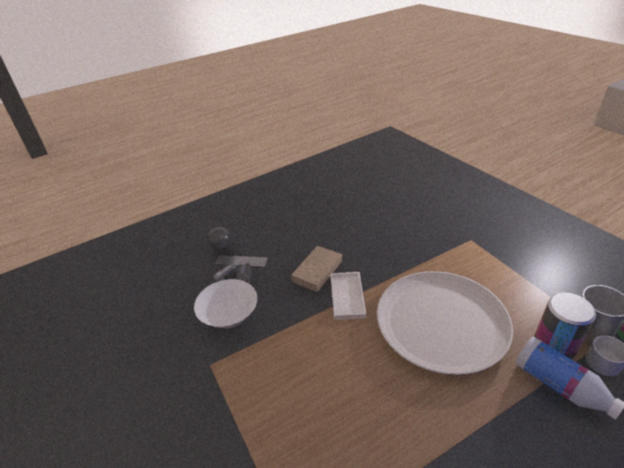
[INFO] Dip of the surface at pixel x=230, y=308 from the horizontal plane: 0 deg
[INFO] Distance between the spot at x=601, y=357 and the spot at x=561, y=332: 8.5 cm
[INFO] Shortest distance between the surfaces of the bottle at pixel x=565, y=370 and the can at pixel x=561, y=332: 0.6 cm
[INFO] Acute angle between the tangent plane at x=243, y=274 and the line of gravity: 89 deg
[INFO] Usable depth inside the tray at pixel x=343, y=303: 1.1 cm
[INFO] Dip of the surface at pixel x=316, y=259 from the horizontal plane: 0 deg
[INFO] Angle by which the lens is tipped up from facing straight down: 51 deg
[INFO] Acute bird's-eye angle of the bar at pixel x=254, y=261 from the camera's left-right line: 7 deg
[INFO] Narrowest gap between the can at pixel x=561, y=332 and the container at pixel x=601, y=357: 1.6 cm
